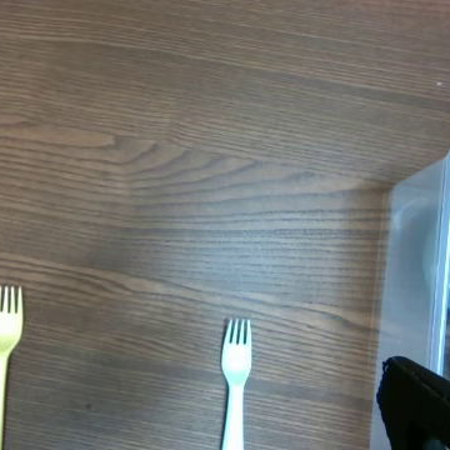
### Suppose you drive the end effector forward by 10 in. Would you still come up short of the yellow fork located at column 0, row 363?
no

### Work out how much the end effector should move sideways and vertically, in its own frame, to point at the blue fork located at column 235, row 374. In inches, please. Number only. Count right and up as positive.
[1.7, -7.6]

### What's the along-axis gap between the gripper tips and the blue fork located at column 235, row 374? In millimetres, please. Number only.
183

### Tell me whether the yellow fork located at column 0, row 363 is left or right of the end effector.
left

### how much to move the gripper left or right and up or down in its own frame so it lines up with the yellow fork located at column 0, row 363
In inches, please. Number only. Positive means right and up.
[-6.0, -7.1]

